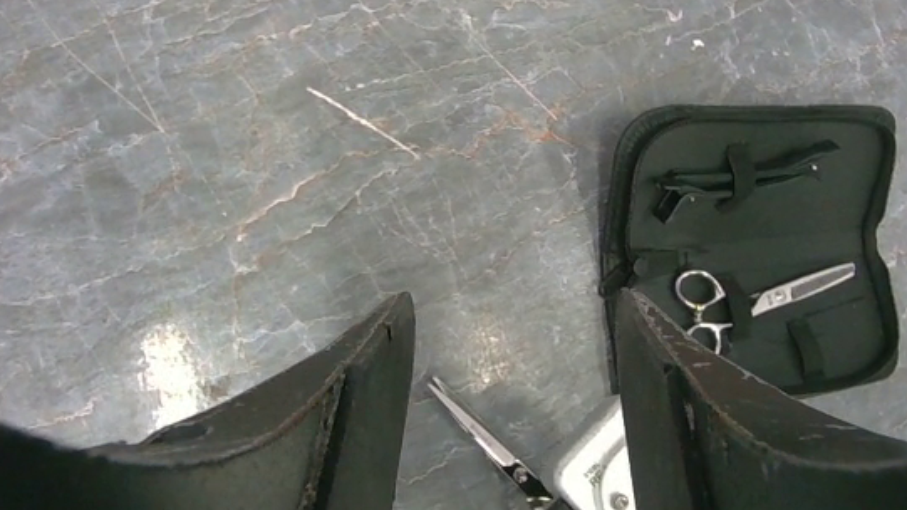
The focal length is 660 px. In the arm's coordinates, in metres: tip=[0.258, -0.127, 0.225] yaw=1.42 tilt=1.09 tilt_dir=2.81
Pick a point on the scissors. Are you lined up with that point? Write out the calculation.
Scissors: pixel (812, 284)
Going straight down, the gripper lands at: (384, 331)
Error right in the image ≈ 0.283 m
Error up in the image ≈ 0.033 m
Image right, in the arm's axes = (cos(yaw), sin(yaw)) = (cos(1.42), sin(1.42)) = (0.150, 0.989)
Image up, in the arm's axes = (-sin(yaw), cos(yaw)) = (-0.989, 0.150)
Move = error right · image right + error up · image up = 0.283 · (0.150, 0.989) + 0.033 · (-0.989, 0.150) = (0.010, 0.285) m
Goal = tip + move = (0.258, -0.127) + (0.010, 0.285) = (0.268, 0.158) m
Distance to move = √(0.010² + 0.285²) = 0.285 m
Lined up (within 0.02 m)? 0.285 ≥ 0.02, so no
